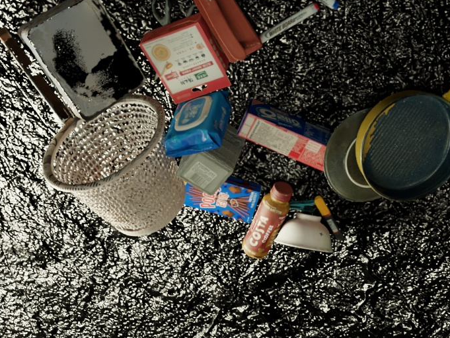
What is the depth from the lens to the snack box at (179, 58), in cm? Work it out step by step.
Edges: (167, 24), (206, 93)
Physical span parallel to the image plane ≈ 13.5 cm
Span in pixels = √((206 - 167)² + (93 - 24)²) = 79 px
Focal length ≈ 610 px
Depth = focal length · physical span / span in pixels = 610 · 13.5 / 79 = 104.2 cm
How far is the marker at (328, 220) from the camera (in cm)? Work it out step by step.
Edges: (316, 196), (341, 240)
Physical span parallel to the image plane ≈ 10.3 cm
Span in pixels = √((341 - 316)² + (240 - 196)²) = 51 px
Depth = focal length · physical span / span in pixels = 610 · 10.3 / 51 = 123.2 cm
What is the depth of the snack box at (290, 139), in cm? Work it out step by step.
Edges: (243, 116), (325, 150)
Physical span parallel to the image plane ≈ 16.1 cm
Span in pixels = √((325 - 243)² + (150 - 116)²) = 89 px
Depth = focal length · physical span / span in pixels = 610 · 16.1 / 89 = 110.3 cm
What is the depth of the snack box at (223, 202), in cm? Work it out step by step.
Edges: (185, 184), (257, 204)
Physical span parallel to the image plane ≈ 14.8 cm
Span in pixels = √((257 - 185)² + (204 - 184)²) = 75 px
Depth = focal length · physical span / span in pixels = 610 · 14.8 / 75 = 120.4 cm
